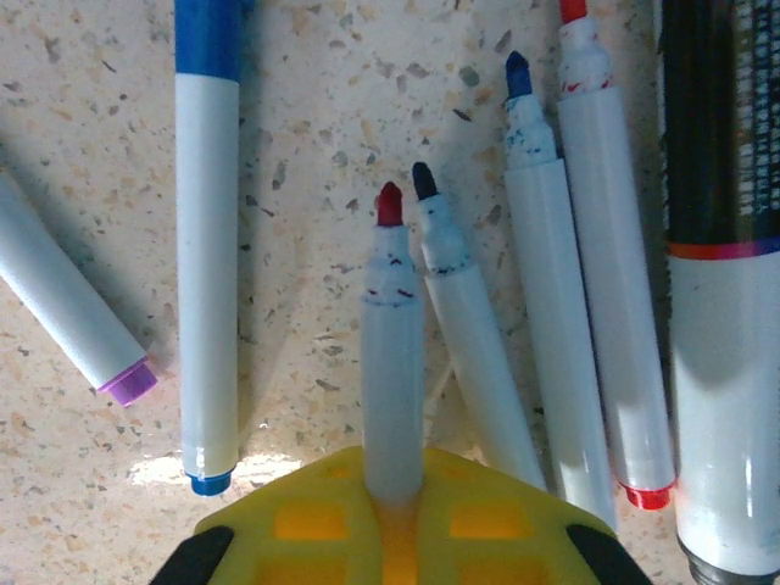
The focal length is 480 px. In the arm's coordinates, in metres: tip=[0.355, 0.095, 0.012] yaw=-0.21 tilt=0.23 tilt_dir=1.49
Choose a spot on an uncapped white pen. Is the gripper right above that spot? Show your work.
Uncapped white pen: at (393, 354)
Going straight down, the gripper lands at: (398, 474)
Offset right in the picture ≈ 0.000 m
Offset up in the picture ≈ 0.033 m
Picture right, in the arm's axes = (cos(yaw), sin(yaw)) = (cos(-0.21), sin(-0.21)) = (0.978, -0.208)
Picture up, in the arm's axes = (-sin(yaw), cos(yaw)) = (0.208, 0.978)
Move = offset right × picture right + offset up × picture up = 0.000 × (0.978, -0.208) + 0.033 × (0.208, 0.978) = (0.007, 0.032) m
New position = tip + move = (0.355, 0.095) + (0.007, 0.032) = (0.362, 0.127) m
Length of the move = √(0.007² + 0.032²) = 0.033 m
Lined up (within 0.02 m)? 0.033 ≥ 0.02, so no
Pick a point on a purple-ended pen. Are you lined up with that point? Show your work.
Purple-ended pen: at (67, 311)
Going straight down, the gripper lands at: (398, 474)
Offset right in the picture ≈ -0.058 m
Offset up in the picture ≈ 0.035 m
Picture right, in the arm's axes = (cos(yaw), sin(yaw)) = (cos(-0.21), sin(-0.21)) = (0.978, -0.208)
Picture up, in the arm's axes = (-sin(yaw), cos(yaw)) = (0.208, 0.978)
Move = offset right × picture right + offset up × picture up = -0.058 × (0.978, -0.208) + 0.035 × (0.208, 0.978) = (-0.049, 0.046) m
New position = tip + move = (0.355, 0.095) + (-0.049, 0.046) = (0.306, 0.141) m
Length of the move = √((-0.049)² + 0.046²) = 0.067 m
Lined up (within 0.02 m)? 0.067 ≥ 0.02, so no
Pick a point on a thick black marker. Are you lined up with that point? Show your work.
Thick black marker: at (725, 244)
Going straight down, the gripper lands at: (398, 474)
Offset right in the picture ≈ 0.046 m
Offset up in the picture ≈ 0.047 m
Picture right, in the arm's axes = (cos(yaw), sin(yaw)) = (cos(-0.21), sin(-0.21)) = (0.978, -0.208)
Picture up, in the arm's axes = (-sin(yaw), cos(yaw)) = (0.208, 0.978)
Move = offset right × picture right + offset up × picture up = 0.046 × (0.978, -0.208) + 0.047 × (0.208, 0.978) = (0.055, 0.036) m
New position = tip + move = (0.355, 0.095) + (0.055, 0.036) = (0.410, 0.131) m
Length of the move = √(0.055² + 0.036²) = 0.066 m
Lined up (within 0.02 m)? 0.066 ≥ 0.02, so no
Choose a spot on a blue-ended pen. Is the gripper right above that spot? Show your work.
Blue-ended pen: at (209, 244)
Going straight down, the gripper lands at: (398, 474)
Offset right in the picture ≈ -0.029 m
Offset up in the picture ≈ 0.047 m
Picture right, in the arm's axes = (cos(yaw), sin(yaw)) = (cos(-0.21), sin(-0.21)) = (0.978, -0.208)
Picture up, in the arm's axes = (-sin(yaw), cos(yaw)) = (0.208, 0.978)
Move = offset right × picture right + offset up × picture up = -0.029 × (0.978, -0.208) + 0.047 × (0.208, 0.978) = (-0.019, 0.052) m
New position = tip + move = (0.355, 0.095) + (-0.019, 0.052) = (0.336, 0.147) m
Length of the move = √((-0.019)² + 0.052²) = 0.055 m
Lined up (within 0.02 m)? 0.055 ≥ 0.02, so no
